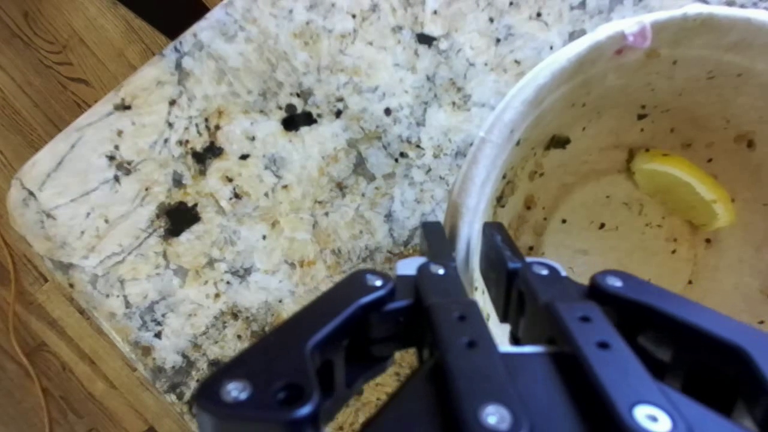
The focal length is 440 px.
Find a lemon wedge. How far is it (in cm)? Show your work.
Pixel: (683, 191)
Opposite edges: (633, 156), (732, 222)
Apparent size = sqrt((732 - 633)**2 + (222 - 156)**2) = 119 px
Physical size ~ 5.5 cm
Distance = focal length * physical size / apparent size = 440 * 5.5 / 119 = 20.3 cm
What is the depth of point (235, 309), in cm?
23.0
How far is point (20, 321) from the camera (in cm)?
113.9
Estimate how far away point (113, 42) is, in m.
1.094
